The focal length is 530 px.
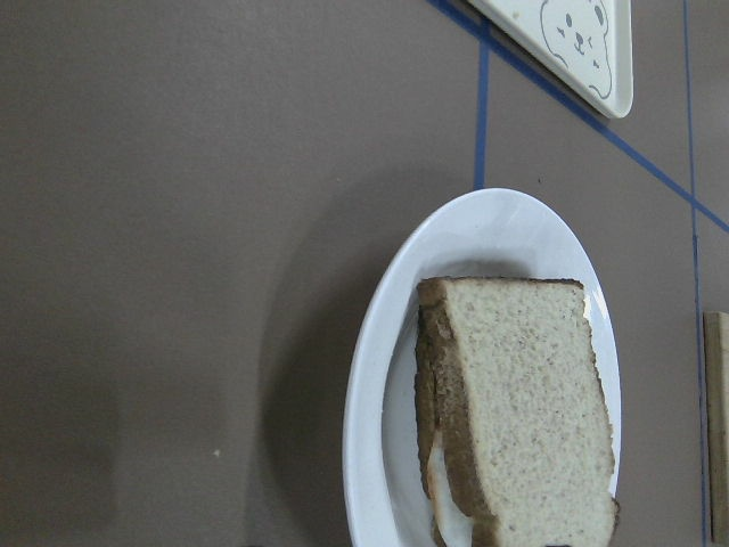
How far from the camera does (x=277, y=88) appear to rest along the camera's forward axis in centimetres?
21.7

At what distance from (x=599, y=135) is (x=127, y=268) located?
0.38 meters

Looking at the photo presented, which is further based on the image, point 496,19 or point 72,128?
point 496,19

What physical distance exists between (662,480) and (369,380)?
40.6 cm

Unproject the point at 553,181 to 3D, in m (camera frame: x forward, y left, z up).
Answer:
(0.367, -0.130, 0.066)

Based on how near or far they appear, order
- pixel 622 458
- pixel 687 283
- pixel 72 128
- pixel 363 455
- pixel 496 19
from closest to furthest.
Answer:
pixel 72 128 → pixel 363 455 → pixel 496 19 → pixel 622 458 → pixel 687 283

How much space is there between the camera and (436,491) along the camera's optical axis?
0.21m

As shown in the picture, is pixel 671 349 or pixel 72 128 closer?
pixel 72 128

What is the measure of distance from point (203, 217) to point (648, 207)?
437 mm

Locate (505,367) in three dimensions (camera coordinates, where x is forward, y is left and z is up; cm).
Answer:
(21.6, -5.7, -3.7)

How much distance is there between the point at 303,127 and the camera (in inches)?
8.84

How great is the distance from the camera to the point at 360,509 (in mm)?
183

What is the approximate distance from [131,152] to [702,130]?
666 mm

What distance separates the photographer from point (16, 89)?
0.508 ft

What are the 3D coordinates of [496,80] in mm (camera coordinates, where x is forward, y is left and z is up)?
(329, -81, 122)

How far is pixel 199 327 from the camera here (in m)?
0.19

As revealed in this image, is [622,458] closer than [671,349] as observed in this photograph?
Yes

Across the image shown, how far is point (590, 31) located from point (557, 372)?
321 mm

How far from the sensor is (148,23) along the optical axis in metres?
0.18

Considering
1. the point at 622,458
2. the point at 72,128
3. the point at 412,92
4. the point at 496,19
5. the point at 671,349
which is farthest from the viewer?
the point at 671,349

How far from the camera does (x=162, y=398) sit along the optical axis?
6.94 inches

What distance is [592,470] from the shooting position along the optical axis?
0.23 meters

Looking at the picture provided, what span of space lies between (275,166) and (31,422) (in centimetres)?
12.2
